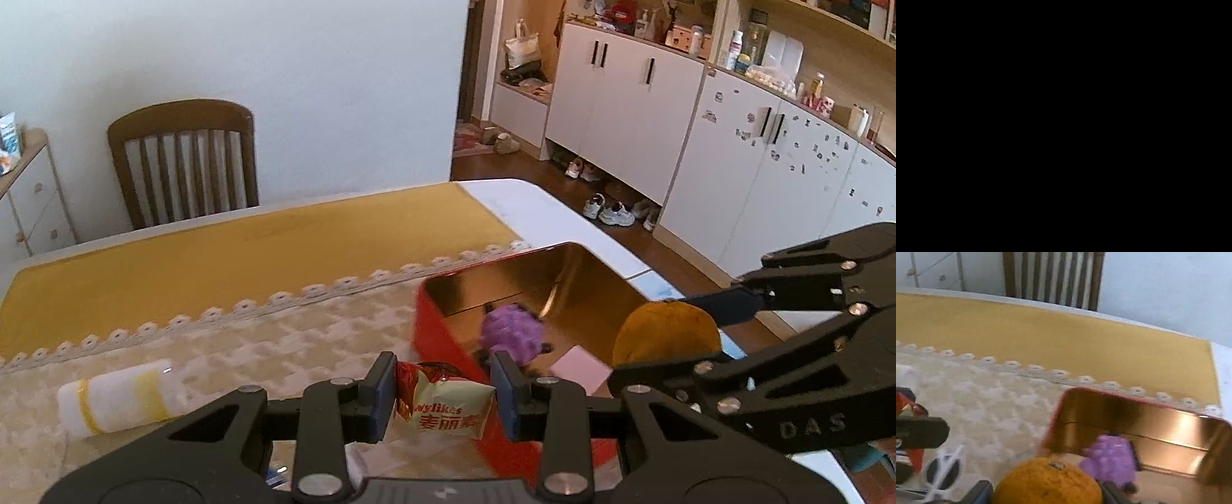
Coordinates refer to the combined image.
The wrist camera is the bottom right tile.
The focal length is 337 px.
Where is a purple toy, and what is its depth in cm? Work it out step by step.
Position in the image: (1112, 455)
Edge pixels: (1085, 451), (1139, 469)
Span in pixels = sqrt((1139 - 1085)^2 + (469 - 451)^2) = 57 px
Real span ≈ 5.3 cm
Distance from the camera = focal length * real span / span in pixels = 337 * 5.3 / 57 = 31.3 cm
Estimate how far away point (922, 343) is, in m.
0.51
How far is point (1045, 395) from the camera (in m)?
0.42
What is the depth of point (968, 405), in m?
0.41
